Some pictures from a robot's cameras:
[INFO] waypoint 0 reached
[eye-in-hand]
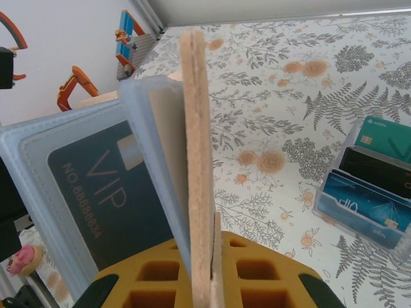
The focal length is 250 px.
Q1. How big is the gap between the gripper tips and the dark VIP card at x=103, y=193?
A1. My estimate: 5.1 cm.

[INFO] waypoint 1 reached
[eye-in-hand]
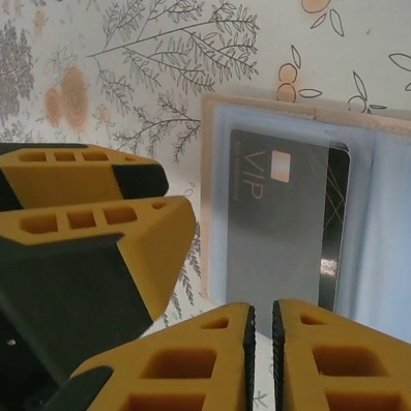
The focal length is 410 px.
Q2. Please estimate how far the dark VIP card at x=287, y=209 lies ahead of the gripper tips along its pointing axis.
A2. The dark VIP card at x=287, y=209 is 7.6 cm ahead.

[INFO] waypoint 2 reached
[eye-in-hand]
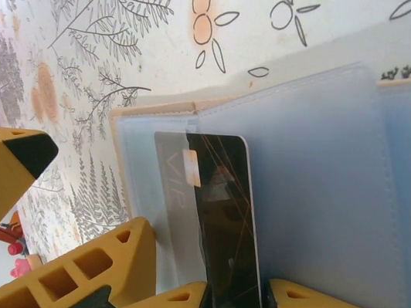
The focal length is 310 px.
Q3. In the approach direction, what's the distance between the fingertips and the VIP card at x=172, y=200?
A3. About 3.5 cm.

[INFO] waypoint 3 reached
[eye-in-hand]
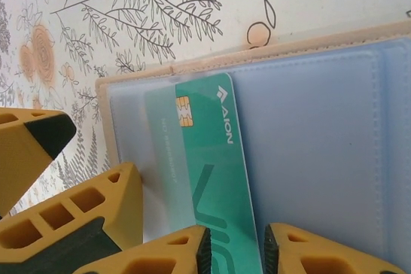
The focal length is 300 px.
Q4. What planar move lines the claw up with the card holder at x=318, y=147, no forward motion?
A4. Translate 2.2 cm right and 3.2 cm up.

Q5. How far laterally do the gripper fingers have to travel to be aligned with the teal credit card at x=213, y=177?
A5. Should be 0.9 cm left.

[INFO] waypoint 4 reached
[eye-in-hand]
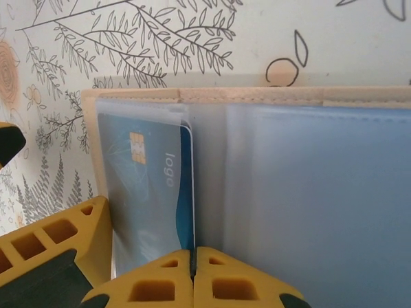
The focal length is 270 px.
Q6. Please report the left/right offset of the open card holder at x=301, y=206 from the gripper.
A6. Approximately 3.0 cm right.

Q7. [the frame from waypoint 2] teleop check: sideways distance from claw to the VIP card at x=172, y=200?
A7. Roughly 2.5 cm left.

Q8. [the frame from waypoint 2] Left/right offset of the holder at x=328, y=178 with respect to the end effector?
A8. Roughly 2.2 cm right for the holder at x=328, y=178.

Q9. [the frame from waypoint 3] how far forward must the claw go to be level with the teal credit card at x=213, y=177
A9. 2.1 cm from the fingertips.

